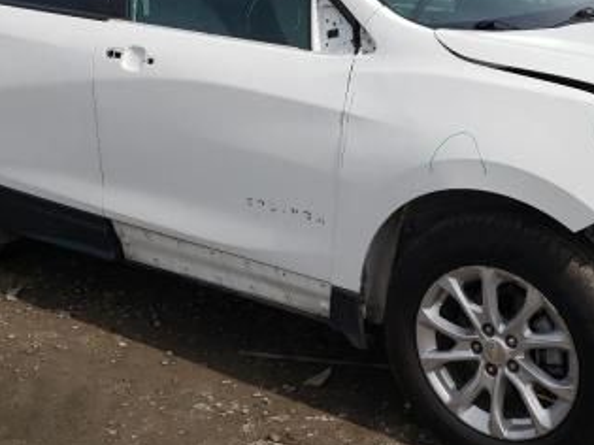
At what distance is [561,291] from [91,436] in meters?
1.65

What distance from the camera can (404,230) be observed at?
127 inches

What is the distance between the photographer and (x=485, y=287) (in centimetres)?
299

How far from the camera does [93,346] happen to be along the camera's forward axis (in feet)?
13.6

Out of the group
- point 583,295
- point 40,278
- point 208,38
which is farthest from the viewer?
point 40,278

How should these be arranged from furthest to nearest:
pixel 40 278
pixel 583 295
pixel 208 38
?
pixel 40 278, pixel 208 38, pixel 583 295

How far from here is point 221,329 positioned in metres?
4.26

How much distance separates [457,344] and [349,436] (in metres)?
0.53

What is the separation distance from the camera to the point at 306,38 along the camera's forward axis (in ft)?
10.8

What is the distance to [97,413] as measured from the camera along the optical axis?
3602 millimetres

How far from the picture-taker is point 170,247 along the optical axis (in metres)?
3.82

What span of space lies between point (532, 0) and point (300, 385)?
1.66m

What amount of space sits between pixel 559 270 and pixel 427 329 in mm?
518

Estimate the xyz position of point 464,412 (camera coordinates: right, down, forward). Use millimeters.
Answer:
(529, 593, 3186)

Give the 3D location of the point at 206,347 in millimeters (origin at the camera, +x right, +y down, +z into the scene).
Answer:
(-358, 496, 4090)

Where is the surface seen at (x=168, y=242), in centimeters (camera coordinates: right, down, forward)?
(-48, 7, 381)

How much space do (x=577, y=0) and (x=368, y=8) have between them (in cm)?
105

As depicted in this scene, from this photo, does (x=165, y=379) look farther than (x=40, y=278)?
No

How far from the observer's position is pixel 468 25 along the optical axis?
3189 millimetres

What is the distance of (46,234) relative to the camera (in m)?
4.30

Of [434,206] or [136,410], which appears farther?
[136,410]

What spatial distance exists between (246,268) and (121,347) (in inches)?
32.1
